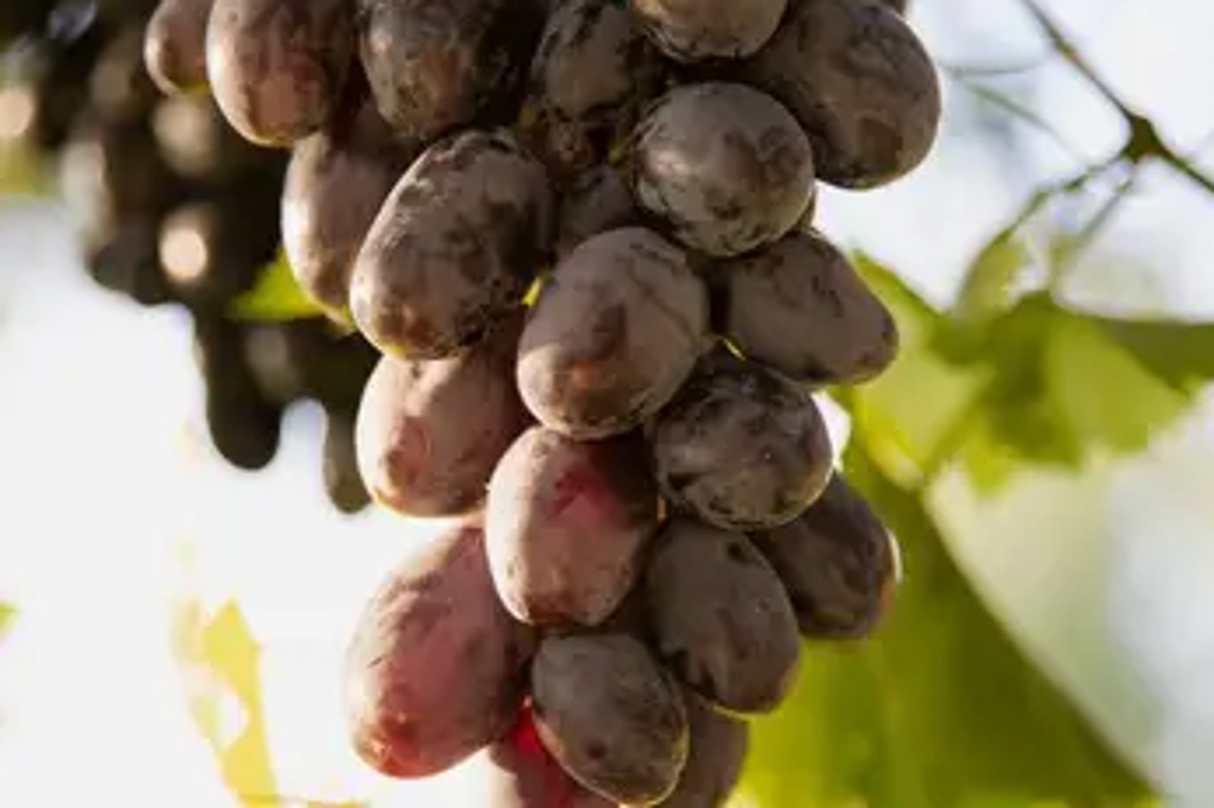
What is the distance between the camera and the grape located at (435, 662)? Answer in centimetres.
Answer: 32.3
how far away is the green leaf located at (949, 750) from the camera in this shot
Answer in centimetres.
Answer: 44.1
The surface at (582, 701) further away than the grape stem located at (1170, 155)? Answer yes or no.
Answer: no
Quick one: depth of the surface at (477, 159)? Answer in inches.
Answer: 12.6
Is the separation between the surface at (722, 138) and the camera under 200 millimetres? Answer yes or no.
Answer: no
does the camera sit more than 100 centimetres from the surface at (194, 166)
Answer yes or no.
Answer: no
